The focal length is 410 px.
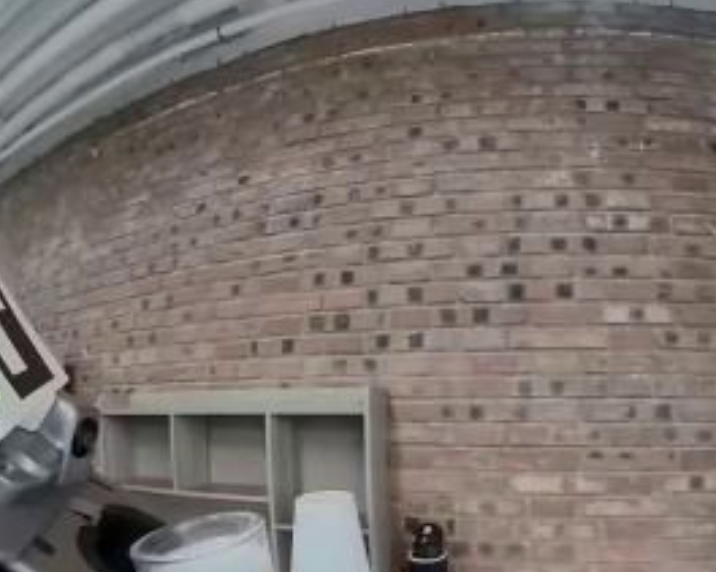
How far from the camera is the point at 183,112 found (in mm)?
1617

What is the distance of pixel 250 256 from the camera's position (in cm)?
128.5

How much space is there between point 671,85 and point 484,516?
126.7 centimetres

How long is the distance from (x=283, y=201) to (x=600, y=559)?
129.2 cm

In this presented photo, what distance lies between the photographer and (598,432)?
771mm

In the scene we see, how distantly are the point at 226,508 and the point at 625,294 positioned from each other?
1112 mm

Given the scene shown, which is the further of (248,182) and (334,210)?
(248,182)

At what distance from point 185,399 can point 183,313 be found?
358 millimetres

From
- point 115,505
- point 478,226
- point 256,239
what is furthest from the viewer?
point 256,239

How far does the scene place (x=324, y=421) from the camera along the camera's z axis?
1.029 m

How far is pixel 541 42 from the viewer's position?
1.118 meters

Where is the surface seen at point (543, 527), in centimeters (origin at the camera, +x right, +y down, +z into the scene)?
(40.8, 54.4, 75.9)

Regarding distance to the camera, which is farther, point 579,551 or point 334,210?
point 334,210

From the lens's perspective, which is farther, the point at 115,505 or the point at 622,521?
the point at 622,521

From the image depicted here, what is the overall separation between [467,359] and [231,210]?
0.871 m

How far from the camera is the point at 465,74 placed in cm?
117.3

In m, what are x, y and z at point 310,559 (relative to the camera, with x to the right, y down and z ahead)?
(-0.114, 0.479, 0.653)

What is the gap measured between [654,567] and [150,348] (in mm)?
1624

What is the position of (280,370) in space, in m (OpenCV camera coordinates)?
(-0.216, 0.221, 1.149)

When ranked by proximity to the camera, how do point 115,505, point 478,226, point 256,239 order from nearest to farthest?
point 115,505 → point 478,226 → point 256,239

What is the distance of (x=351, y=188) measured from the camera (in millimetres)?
1201

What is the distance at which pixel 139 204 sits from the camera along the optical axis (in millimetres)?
1579

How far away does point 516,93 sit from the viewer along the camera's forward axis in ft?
3.587
